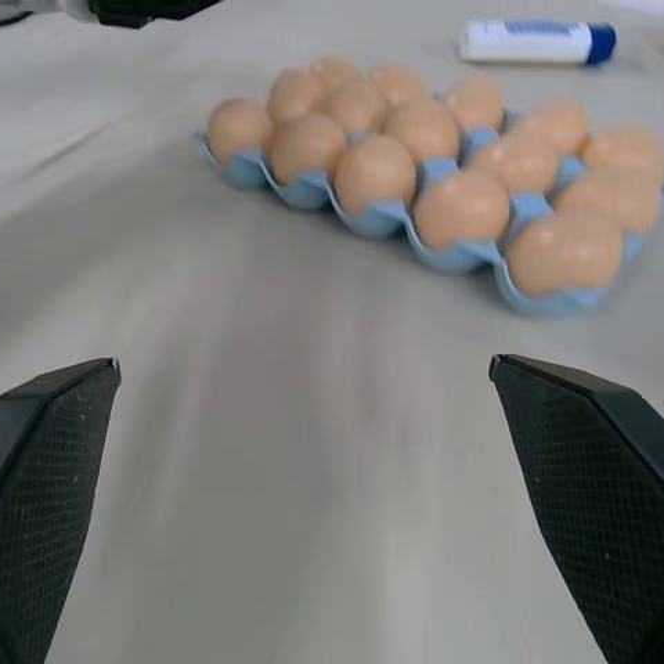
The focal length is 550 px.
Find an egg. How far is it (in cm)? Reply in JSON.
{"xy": [375, 172], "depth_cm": 26.9}
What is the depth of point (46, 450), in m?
0.07
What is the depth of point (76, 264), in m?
0.29
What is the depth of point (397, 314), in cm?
25.5
